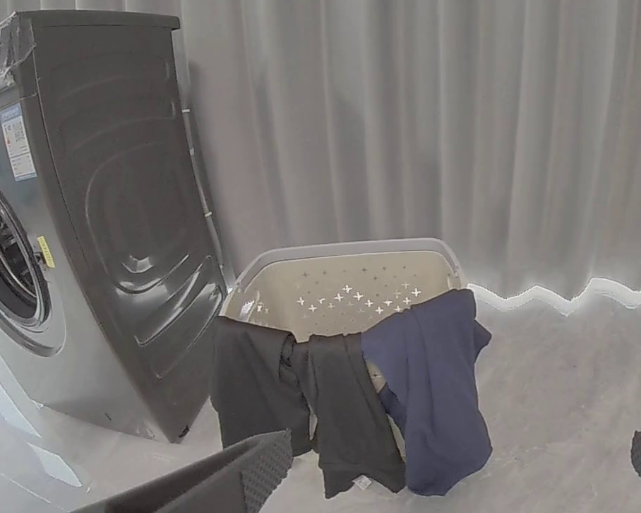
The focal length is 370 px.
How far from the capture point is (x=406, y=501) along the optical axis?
1.891ft

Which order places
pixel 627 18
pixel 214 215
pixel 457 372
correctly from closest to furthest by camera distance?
1. pixel 457 372
2. pixel 627 18
3. pixel 214 215

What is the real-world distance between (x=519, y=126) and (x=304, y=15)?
600 mm

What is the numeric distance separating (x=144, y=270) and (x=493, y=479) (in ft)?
2.52

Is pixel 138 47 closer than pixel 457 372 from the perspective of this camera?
No

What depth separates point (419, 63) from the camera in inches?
31.79

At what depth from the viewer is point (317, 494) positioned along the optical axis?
63.3 centimetres

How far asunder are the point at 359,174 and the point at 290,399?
0.61 m

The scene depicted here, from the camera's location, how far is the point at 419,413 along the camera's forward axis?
1.572 ft

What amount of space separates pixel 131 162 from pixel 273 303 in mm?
385

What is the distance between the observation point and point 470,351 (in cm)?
48.9

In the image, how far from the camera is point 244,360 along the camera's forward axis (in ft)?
1.76

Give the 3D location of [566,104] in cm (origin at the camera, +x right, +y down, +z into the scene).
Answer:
(57.6, -38.4, 72.3)

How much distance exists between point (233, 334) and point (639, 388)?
2.792ft

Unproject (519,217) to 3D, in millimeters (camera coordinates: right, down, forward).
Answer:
(508, -104, 860)

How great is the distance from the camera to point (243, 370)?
0.54 m

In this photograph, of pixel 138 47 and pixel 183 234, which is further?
pixel 183 234

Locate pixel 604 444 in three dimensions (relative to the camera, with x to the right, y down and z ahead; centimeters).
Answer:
(52.4, 38.5, 52.8)

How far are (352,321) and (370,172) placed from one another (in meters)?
0.37

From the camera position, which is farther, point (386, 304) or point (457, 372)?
point (386, 304)

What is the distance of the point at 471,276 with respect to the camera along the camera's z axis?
3.489 ft

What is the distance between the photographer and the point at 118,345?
0.67m

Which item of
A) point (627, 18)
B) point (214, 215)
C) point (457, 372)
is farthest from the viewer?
point (214, 215)
